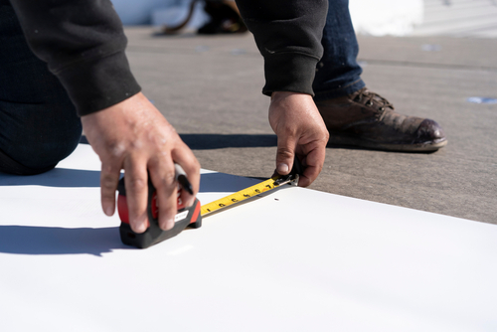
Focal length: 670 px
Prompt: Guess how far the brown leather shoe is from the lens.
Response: Roughly 105.7 cm.

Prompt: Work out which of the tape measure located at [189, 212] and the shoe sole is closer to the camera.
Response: That would be the tape measure.

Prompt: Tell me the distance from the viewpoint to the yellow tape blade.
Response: 83.6 cm or so.

